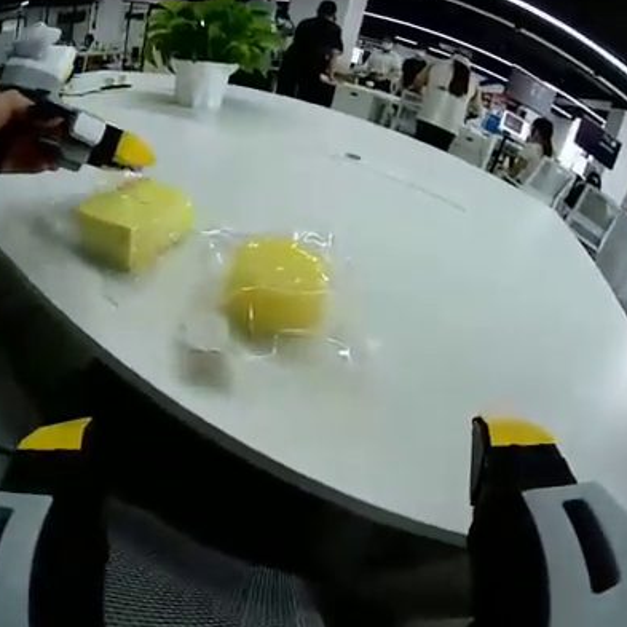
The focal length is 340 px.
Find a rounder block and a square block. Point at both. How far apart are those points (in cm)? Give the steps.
Rounder block: pixel (278, 287), depth: about 22.1 cm
Square block: pixel (134, 224), depth: about 24.3 cm
Gap in the image plane: about 12.4 cm
Depth gap = 24.3 - 22.1 = 2.2 cm
Total distance = sqrt(gap in the image plane^2 + depth gap^2) = sqrt(12.4^2 + 2.2^2) = 12.6 cm
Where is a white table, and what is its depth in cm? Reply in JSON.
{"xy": [476, 299], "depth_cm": 33.2}
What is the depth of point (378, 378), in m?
0.225
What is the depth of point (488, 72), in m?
4.475
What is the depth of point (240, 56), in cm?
68.9
